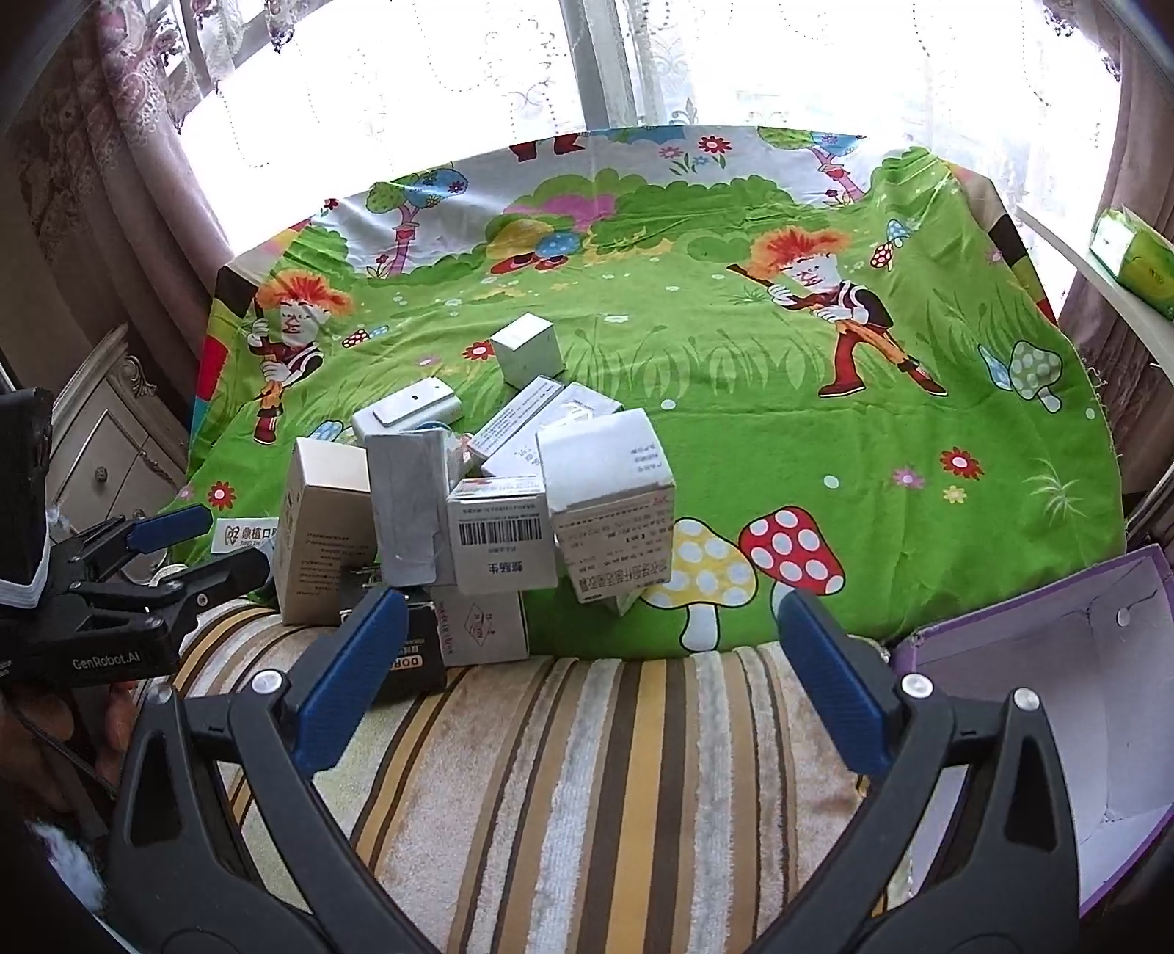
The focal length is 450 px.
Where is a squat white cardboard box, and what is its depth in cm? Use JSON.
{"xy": [605, 468], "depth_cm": 14.4}
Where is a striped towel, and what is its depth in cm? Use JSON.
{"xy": [540, 806], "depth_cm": 10.8}
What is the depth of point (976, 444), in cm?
23.7
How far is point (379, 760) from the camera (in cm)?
12.1
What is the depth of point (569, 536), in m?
0.15
